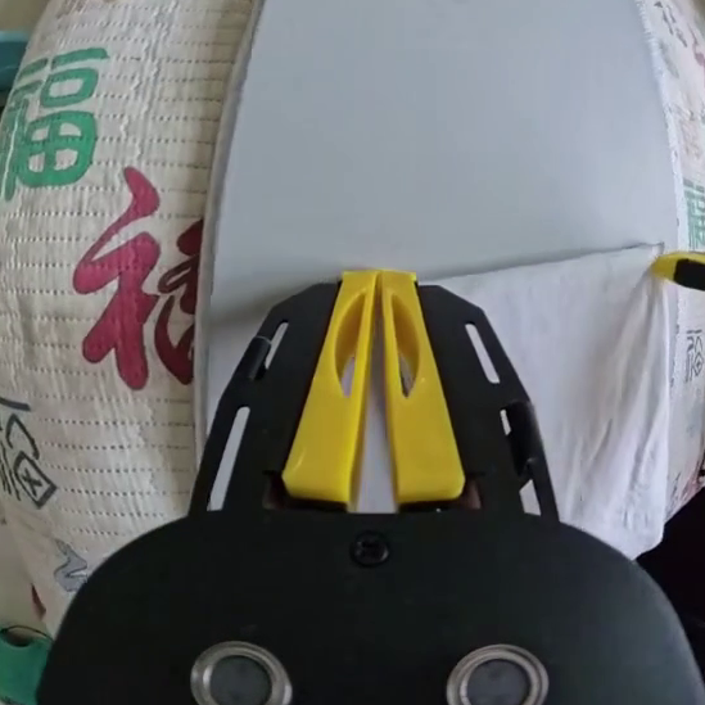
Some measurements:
The distance between the camera and the surface at (x=211, y=221) comes out to 14.9 centimetres.
The distance between the camera and the surface at (x=253, y=566) comes out to 5.3 centimetres.
The distance from the surface at (x=170, y=23) to the surface at (x=575, y=215) is 28.4 centimetres.
Seen from the camera, the surface at (x=575, y=215) lies at a depth of 20.2 centimetres.
